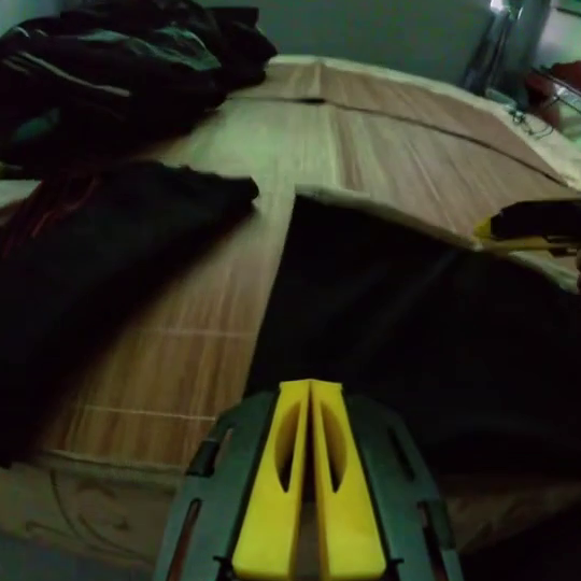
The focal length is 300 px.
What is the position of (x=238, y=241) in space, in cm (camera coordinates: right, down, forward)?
(-6.4, -6.2, 38.1)

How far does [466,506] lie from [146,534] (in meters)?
0.285

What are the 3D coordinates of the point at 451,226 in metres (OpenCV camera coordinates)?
(0.255, -0.118, 0.464)

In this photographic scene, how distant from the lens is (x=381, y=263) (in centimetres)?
35.1

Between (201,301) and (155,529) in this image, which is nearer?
(155,529)

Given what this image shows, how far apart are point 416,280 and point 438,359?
0.327 ft

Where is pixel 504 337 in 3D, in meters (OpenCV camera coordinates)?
(0.245, 0.038, 0.298)

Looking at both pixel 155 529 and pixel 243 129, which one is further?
pixel 243 129

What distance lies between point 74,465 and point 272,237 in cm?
32.8

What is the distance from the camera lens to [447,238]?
0.380 meters

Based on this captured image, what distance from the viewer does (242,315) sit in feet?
0.992

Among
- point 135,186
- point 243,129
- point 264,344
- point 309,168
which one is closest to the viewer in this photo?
point 264,344

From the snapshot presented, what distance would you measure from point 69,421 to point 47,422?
2.6 centimetres

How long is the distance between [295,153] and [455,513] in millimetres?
602

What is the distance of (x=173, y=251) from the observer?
1.094 feet

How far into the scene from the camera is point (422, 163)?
621mm

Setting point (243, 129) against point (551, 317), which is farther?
point (243, 129)

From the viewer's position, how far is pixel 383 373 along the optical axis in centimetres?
26.2

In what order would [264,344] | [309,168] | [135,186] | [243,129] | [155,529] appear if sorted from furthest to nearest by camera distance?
[243,129] > [309,168] > [135,186] > [264,344] > [155,529]

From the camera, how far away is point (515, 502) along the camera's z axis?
0.625ft

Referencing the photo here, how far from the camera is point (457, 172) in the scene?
62.7 centimetres

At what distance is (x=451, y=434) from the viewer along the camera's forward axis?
0.723 ft

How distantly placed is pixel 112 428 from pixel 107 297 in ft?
0.425
